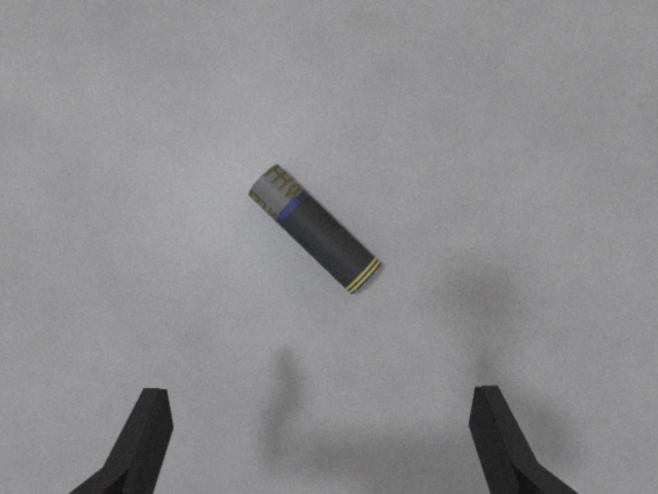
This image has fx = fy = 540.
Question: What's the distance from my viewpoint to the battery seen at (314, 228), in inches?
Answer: roughly 9.9 inches

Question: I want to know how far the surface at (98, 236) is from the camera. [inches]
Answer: roughly 10.8 inches

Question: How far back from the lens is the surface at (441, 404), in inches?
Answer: roughly 10.7 inches

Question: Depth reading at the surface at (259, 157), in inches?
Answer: roughly 10.7 inches

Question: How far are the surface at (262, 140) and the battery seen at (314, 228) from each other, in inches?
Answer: roughly 2.2 inches

